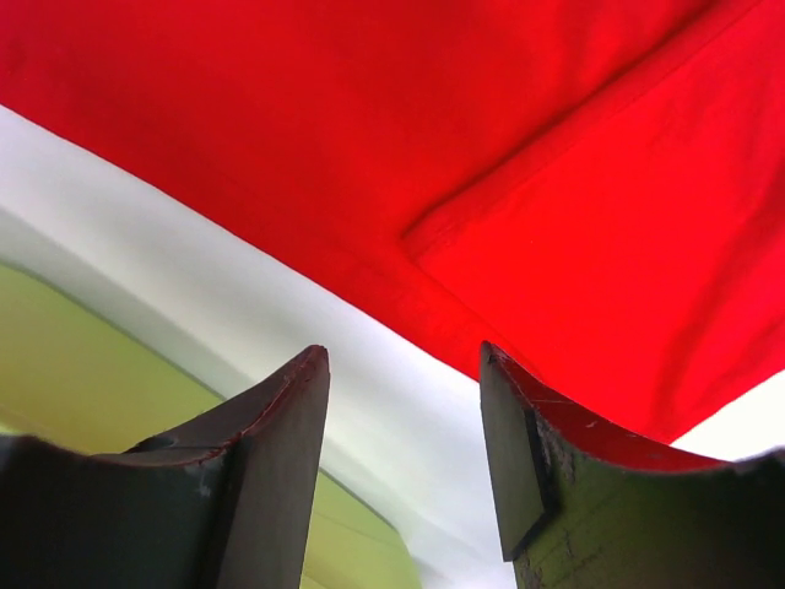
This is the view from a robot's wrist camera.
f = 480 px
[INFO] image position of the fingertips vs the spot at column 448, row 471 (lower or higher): higher
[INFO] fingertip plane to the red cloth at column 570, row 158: 6.2 centimeters
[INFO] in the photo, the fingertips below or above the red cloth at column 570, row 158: below
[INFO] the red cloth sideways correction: right by 5.8 centimeters
